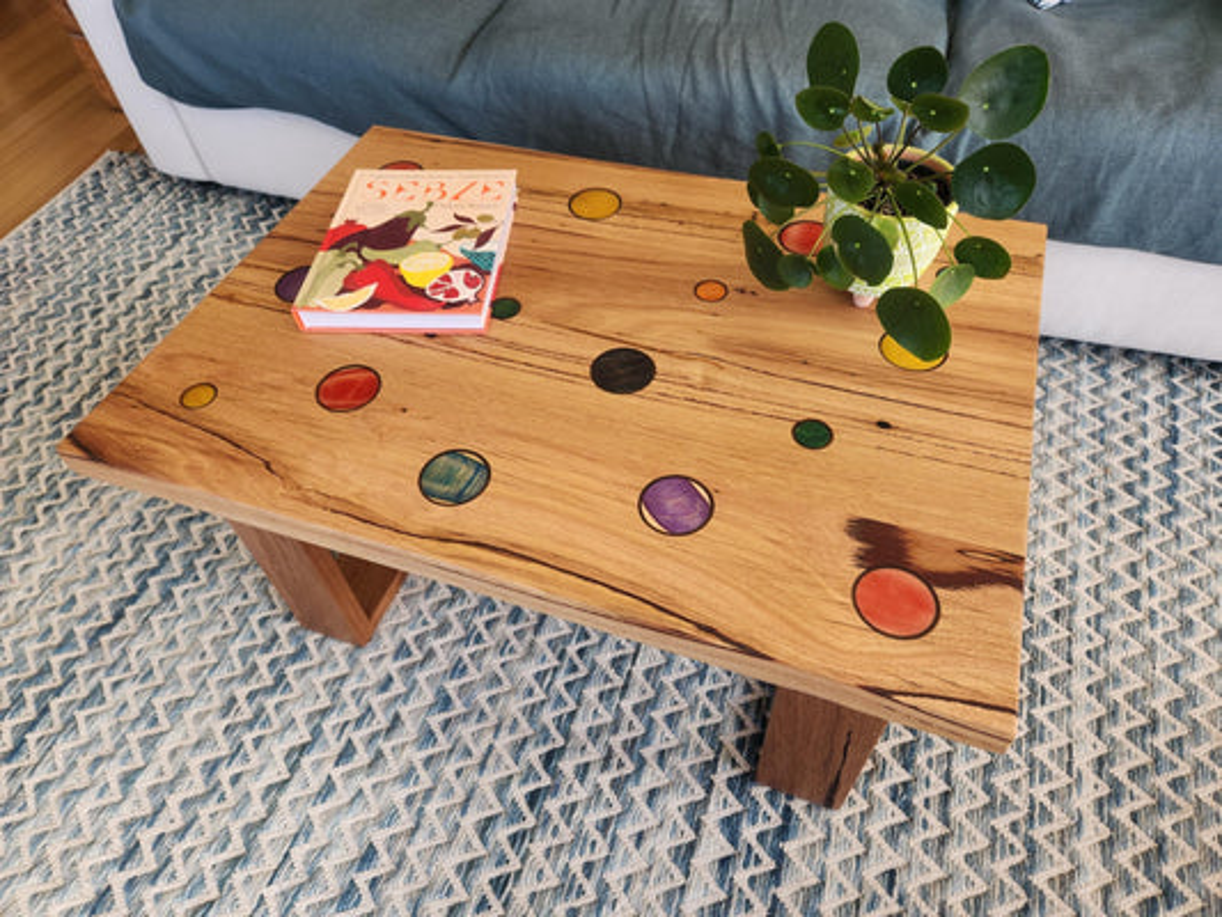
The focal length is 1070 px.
Please give distance of point column 290, row 44 from the potted plant at column 895, row 184.
roughly 1175 mm
Could you estimate how far the coffee table is from the camera?
roughly 1096 mm
The coffee table at column 624, row 452 and the book at column 411, row 253: distance?
roughly 388 mm
dist the round green leaf at column 1007, row 90 to point column 168, row 367?
roughly 921 mm
how far between point column 1156, row 317 and point column 656, row 461
roughly 1063 mm
Give the depth of point column 290, row 44 relative to the camera.
roughly 1802 mm
